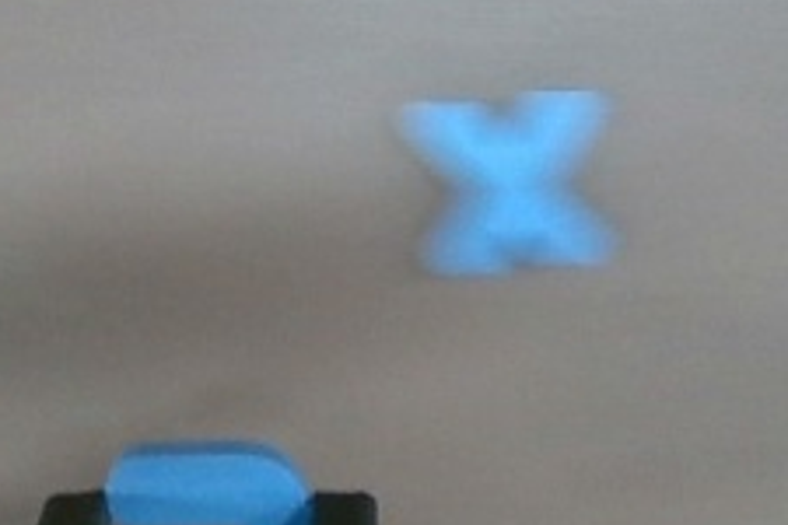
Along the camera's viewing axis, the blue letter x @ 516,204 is 23.7 cm out.
